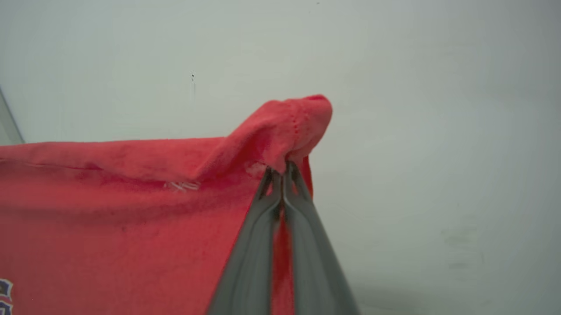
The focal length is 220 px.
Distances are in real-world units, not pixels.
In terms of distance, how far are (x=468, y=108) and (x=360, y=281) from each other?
0.531m

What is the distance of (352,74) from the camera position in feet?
1.514

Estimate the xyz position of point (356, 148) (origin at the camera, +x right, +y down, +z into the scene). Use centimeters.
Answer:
(18.2, -1.6, 50.8)

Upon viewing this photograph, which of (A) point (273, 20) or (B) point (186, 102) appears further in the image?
(B) point (186, 102)

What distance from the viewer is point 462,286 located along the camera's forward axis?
22.27 inches

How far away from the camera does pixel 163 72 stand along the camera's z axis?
0.544m

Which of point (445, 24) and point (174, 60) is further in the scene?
point (174, 60)

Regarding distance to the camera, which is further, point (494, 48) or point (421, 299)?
point (421, 299)

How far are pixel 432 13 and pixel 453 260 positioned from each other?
1.966ft

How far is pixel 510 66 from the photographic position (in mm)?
391

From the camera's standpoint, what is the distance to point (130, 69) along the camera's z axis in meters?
0.558

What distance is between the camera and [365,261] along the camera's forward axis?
59.8cm

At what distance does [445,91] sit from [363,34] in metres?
0.209

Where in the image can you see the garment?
(132, 210)

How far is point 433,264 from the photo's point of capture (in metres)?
0.561

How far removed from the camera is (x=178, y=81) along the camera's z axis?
54.4 centimetres

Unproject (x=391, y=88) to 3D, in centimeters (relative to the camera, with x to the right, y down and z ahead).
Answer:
(23.9, -14.4, 45.5)

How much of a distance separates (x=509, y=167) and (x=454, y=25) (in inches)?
13.20
